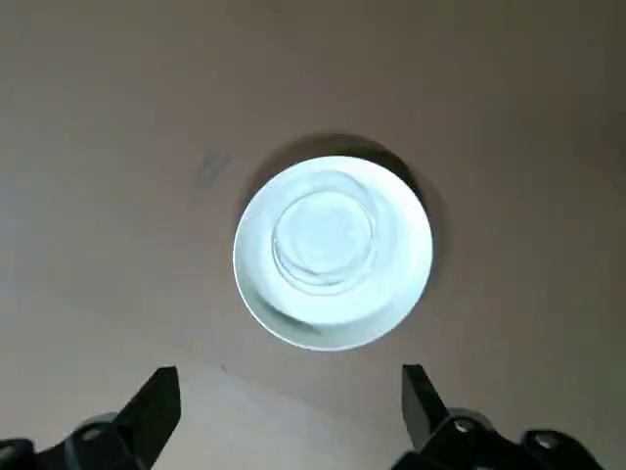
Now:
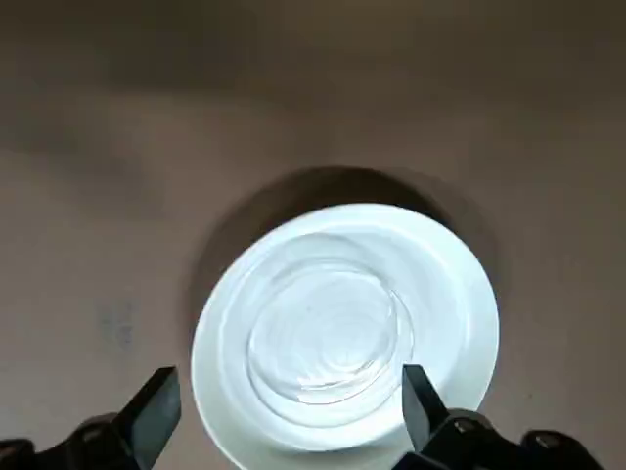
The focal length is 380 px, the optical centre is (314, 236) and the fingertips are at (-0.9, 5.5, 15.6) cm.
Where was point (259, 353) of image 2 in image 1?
[280, 230]
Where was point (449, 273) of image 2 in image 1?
[411, 236]
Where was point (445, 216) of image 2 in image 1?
[424, 198]
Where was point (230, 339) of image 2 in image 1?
[270, 211]
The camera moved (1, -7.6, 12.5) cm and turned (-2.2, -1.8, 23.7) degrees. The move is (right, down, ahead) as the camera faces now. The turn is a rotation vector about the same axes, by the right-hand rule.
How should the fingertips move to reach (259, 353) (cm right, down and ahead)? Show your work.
Match in image 1: (280, 230)
Lens distortion: small
With the camera's turn undone = (280, 230) rotated by (2.2, 1.8, -23.7) degrees = (289, 228)
Disparity in y = 228 - 353 = -125 px
Pixels from centre = 228 - 236 = -8 px
Depth = (focal length * move down - pixels from centre * move ahead) / disparity = (380 * (-7.6) - (-8) * 12.5) / (-125) = (-2888 - (-100)) / (-125) = -2788 / (-125) = 22.3 cm
Right of the camera = (x - centre x) * depth / focal length = (259 - 314) * 22.3 / 380 = -3.2 cm
Down from the camera = (y - centre y) * depth / focal length = (353 - 236) * 22.3 / 380 = 6.9 cm
From the fingertips = (right, down, depth) - fingertips = (-3.2, 6.9, 22.3) - (-0.9, 5.5, 15.6) = (-2.3, 1.4, 6.7) cm
Between the fingers? no
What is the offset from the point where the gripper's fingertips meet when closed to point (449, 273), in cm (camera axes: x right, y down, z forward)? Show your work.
Match in image 1: (411, 236)
Lens distortion: small
With the camera's turn undone = (411, 236) rotated by (2.2, 1.8, -23.7) degrees = (412, 180)
Disparity in y = 180 - 273 = -93 px
Pixels from centre = 180 - 236 = -56 px
Depth = (focal length * move down - pixels from centre * move ahead) / disparity = (380 * (-7.6) - (-56) * 12.5) / (-93) = (-2888 - (-700)) / (-93) = -2188 / (-93) = 23.5 cm
Right of the camera = (x - centre x) * depth / focal length = (449 - 314) * 23.5 / 380 = 8.3 cm
Down from the camera = (y - centre y) * depth / focal length = (273 - 236) * 23.5 / 380 = 2.3 cm
From the fingertips = (right, down, depth) - fingertips = (8.3, 2.3, 23.5) - (-0.9, 5.5, 15.6) = (9.2, -3.2, 7.9) cm
Between the fingers? no
